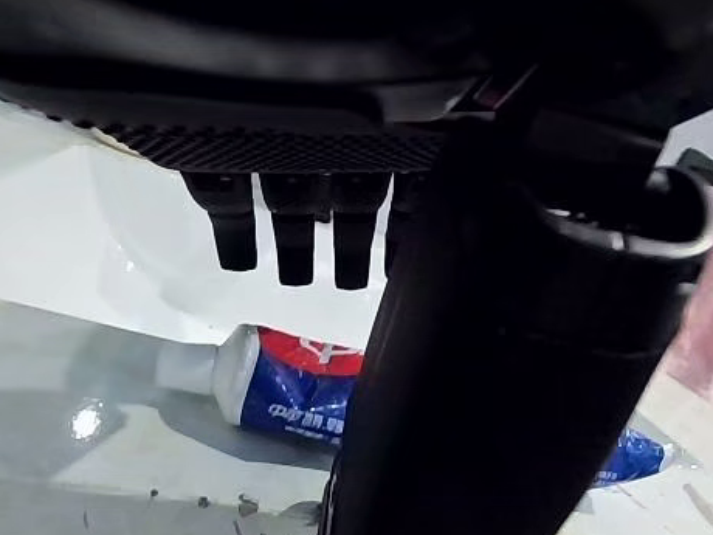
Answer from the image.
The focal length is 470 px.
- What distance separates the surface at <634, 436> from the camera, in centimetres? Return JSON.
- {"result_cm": 17.7}
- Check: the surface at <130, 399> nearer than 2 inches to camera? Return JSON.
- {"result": false}
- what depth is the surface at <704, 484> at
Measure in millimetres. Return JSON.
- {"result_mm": 242}
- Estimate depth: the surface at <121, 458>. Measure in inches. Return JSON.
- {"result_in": 4.8}
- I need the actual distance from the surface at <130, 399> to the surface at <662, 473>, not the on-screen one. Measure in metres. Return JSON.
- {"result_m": 0.259}
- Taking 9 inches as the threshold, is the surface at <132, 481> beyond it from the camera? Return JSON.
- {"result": false}
